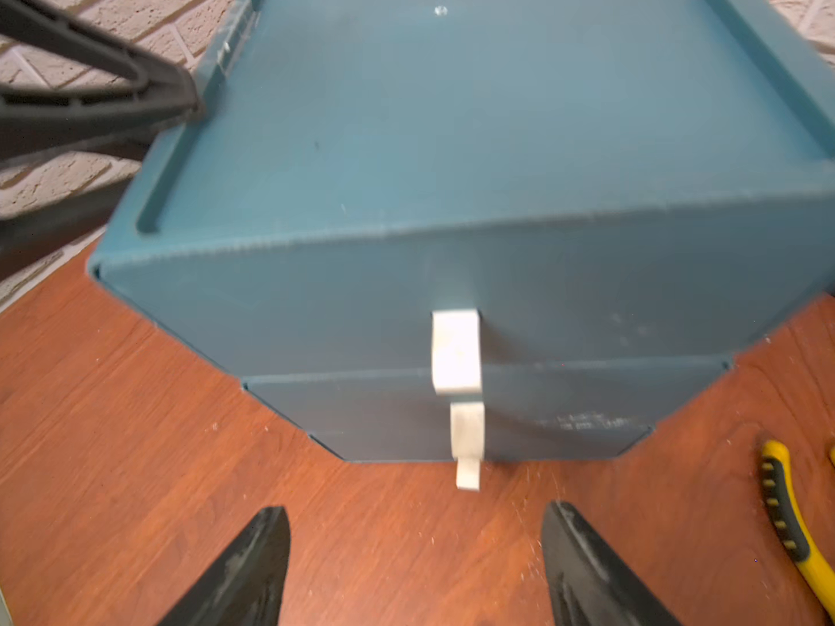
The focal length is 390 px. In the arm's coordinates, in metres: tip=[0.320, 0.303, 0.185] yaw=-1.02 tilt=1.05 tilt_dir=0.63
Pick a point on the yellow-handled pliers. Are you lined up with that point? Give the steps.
Yellow-handled pliers: at (800, 545)
Where the gripper would land if it went straight down: (461, 563)
Offset right in the image ≈ 0.187 m
Offset up in the image ≈ 0.008 m
Image right, in the arm's axes = (cos(yaw), sin(yaw)) = (cos(-1.02), sin(-1.02)) = (0.523, -0.852)
Image up, in the arm's axes = (-sin(yaw), cos(yaw)) = (0.852, 0.523)
Move = offset right × image right + offset up × image up = 0.187 × (0.523, -0.852) + 0.008 × (0.852, 0.523) = (0.105, -0.155) m
New position = tip + move = (0.320, 0.303) + (0.105, -0.155) = (0.425, 0.148) m
Distance to move = √(0.105² + (-0.155)²) = 0.187 m
Lined up (within 0.02 m)? 0.187 ≥ 0.02, so no
